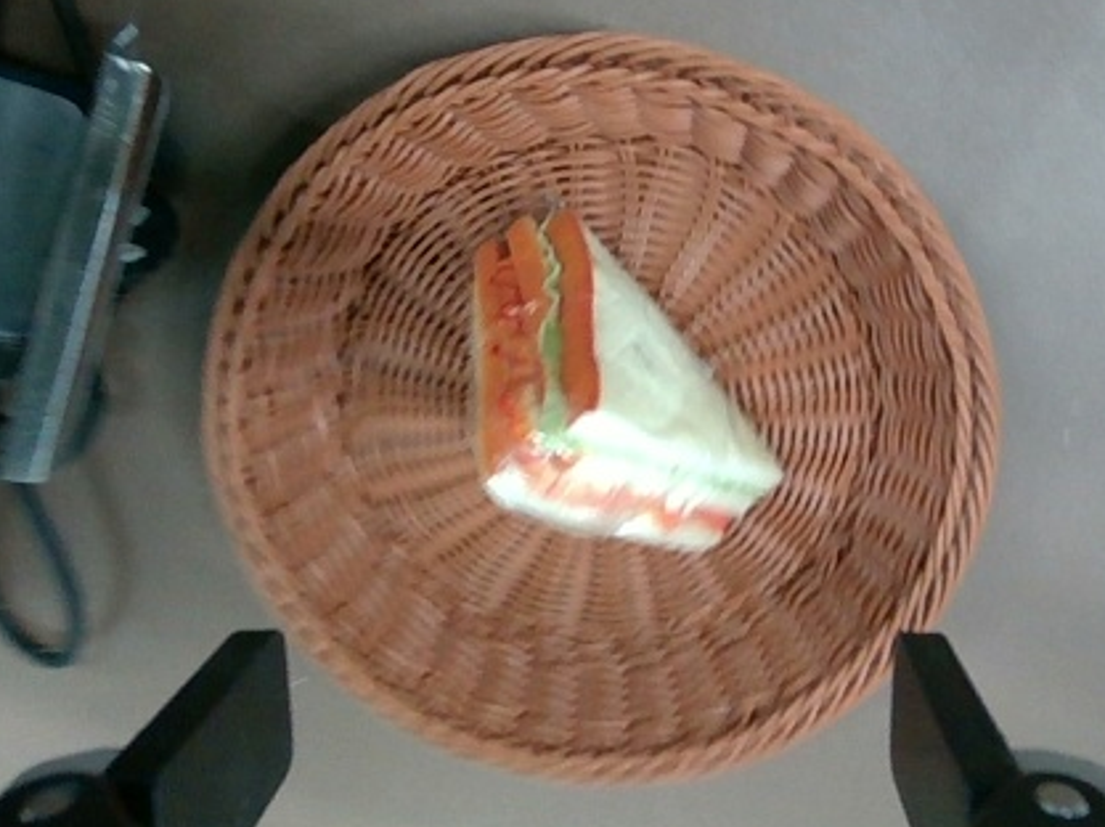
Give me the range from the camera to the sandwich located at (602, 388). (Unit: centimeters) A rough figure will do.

It's roughly 30 cm from the lens.

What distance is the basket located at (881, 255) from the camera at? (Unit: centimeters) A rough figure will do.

The camera is 37 cm from the basket located at (881, 255).

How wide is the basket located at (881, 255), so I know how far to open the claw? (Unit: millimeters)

Probably around 288 mm.

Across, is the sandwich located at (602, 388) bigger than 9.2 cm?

yes

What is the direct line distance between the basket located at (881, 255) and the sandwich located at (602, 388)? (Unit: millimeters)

They're about 127 mm apart.

